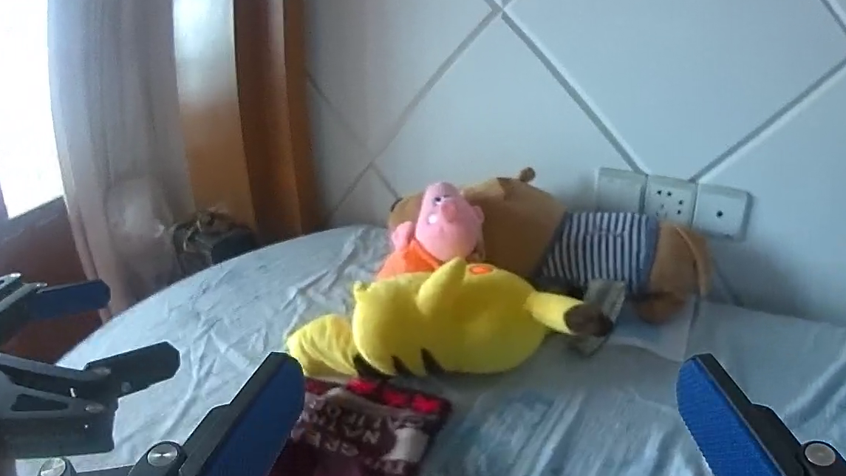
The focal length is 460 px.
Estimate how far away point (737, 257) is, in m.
0.671
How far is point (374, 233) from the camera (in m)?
0.899
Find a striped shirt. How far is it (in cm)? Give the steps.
Position in the image: (613, 247)
Opposite edges: (553, 241), (654, 256)
Size in the image = √((654 - 553)² + (256 - 241)²) = 102 px
Real size ≈ 14.5 cm
Depth = focal length × real size / size in the image = 460 × 14.5 / 102 = 65.4 cm
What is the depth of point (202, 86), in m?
0.877
